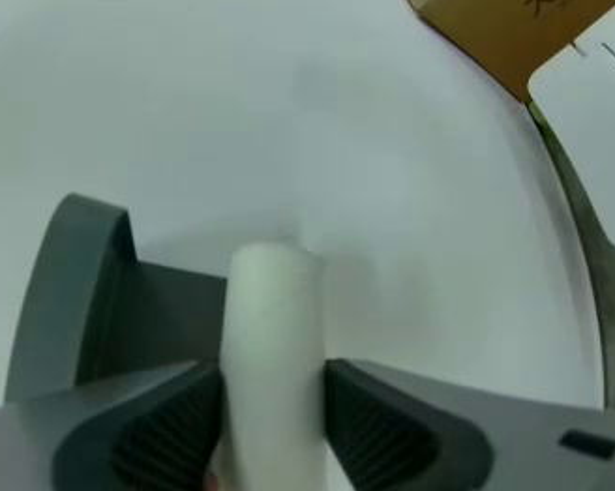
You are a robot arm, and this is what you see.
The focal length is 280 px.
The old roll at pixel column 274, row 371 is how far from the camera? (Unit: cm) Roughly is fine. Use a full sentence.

The range from the camera to the old roll at pixel column 274, row 371 is 10cm.

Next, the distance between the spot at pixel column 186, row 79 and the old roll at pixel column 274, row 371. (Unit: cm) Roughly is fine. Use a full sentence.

The spot at pixel column 186, row 79 and the old roll at pixel column 274, row 371 sit about 26cm from each other.

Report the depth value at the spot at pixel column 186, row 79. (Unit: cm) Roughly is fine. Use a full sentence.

Seen from the camera, the spot at pixel column 186, row 79 lies at a depth of 23cm.

